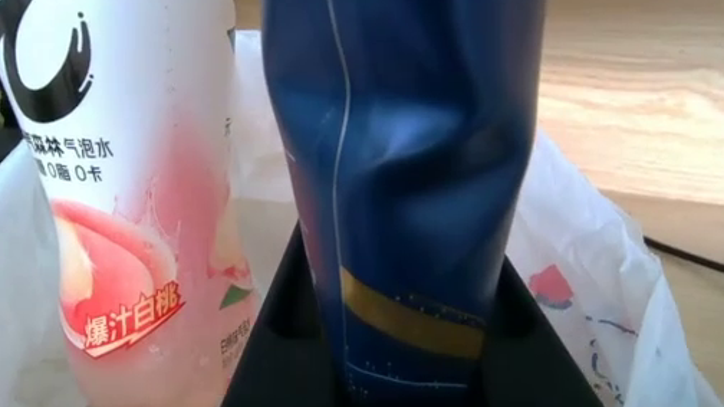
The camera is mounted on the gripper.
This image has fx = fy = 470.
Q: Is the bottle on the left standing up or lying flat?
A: It's standing roughly upright, with a slight tilt.
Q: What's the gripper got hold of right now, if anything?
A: It seems to be holding a shiny dark blue packet between its black fingers.
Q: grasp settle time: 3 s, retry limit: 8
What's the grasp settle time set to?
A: 3 s
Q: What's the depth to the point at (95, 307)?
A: 14.5 centimeters.
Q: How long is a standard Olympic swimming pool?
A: An Olympic swimming pool is 50 metres long.
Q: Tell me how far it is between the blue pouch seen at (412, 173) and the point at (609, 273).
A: 17.9 centimeters.
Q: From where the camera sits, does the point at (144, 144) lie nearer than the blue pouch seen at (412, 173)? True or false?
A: False.
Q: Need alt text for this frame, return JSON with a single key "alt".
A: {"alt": "A shiny dark blue packet at a black gripper, with a peach sparkling water bottle and a white plastic bag on a wooden surface"}
